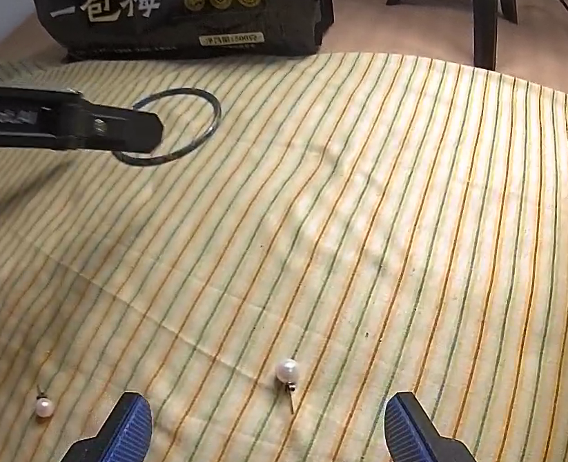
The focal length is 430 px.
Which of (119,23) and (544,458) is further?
(119,23)

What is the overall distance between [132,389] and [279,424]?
6.0 centimetres

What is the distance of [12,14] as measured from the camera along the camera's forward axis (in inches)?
17.52

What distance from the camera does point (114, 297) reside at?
0.178m

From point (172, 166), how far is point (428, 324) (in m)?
0.153

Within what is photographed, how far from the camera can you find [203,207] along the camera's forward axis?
0.202 metres

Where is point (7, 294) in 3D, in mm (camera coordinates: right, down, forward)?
(-145, 29, 188)

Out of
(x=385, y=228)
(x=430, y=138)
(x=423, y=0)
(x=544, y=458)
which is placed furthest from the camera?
(x=423, y=0)

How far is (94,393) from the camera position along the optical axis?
151 mm

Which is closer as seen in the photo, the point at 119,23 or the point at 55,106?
the point at 55,106

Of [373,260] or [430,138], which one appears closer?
[373,260]

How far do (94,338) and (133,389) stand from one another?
32 mm

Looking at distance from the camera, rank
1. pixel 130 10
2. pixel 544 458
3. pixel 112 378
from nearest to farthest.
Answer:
pixel 544 458 < pixel 112 378 < pixel 130 10

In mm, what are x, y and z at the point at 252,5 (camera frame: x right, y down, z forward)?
(-19, -149, 250)

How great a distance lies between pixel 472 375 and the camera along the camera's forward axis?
138 mm

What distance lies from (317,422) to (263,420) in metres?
0.019

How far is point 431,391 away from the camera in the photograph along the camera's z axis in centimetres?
13.7

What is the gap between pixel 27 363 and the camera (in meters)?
0.163

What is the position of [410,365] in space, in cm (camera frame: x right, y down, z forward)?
(4.6, 4.8, 14.4)

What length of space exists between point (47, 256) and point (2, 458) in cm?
10.6

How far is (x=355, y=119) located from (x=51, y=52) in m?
0.320

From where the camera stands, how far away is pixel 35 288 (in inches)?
7.37

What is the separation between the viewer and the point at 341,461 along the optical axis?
0.417 ft
